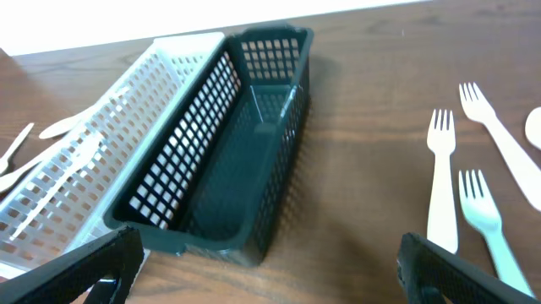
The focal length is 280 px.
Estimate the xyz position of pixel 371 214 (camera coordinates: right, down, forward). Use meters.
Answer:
(0.098, 0.061, 0.259)

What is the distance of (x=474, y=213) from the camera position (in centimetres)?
23.7

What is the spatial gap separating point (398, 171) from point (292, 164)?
11.3 cm

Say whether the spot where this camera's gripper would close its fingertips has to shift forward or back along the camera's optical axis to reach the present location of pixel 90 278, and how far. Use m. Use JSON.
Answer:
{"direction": "back", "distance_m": 0.024}

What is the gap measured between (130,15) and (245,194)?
58.3 centimetres

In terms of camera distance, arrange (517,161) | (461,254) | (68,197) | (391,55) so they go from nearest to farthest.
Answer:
(461,254), (517,161), (68,197), (391,55)

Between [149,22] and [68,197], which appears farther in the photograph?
[149,22]

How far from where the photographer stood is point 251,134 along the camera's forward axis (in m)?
0.36

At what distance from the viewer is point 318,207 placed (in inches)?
10.89

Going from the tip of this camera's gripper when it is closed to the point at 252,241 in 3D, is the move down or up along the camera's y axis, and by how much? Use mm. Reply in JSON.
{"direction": "down", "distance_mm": 35}

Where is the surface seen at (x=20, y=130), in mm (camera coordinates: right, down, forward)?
(-471, -39, 518)

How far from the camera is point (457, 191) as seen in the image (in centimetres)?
25.4

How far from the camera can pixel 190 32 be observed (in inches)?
25.09

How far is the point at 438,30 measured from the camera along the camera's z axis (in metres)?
0.42

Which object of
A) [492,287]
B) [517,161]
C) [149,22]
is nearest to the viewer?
[492,287]

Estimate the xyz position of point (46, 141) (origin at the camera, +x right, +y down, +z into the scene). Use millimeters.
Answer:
(-384, -16, 471)

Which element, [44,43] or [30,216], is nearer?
[30,216]

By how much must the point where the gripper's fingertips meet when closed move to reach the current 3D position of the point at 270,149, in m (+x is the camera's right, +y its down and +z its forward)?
(0.002, -0.036, 0.131)

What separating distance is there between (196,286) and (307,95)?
25.8 cm

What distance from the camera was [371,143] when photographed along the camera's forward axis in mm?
312

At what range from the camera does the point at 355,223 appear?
0.26 metres

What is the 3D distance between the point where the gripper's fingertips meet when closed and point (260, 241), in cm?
14.6

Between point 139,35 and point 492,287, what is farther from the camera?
point 139,35

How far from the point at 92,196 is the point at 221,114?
189 millimetres

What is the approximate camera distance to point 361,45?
1.464ft

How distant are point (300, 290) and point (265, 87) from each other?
28.8 centimetres

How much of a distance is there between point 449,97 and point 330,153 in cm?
16.4
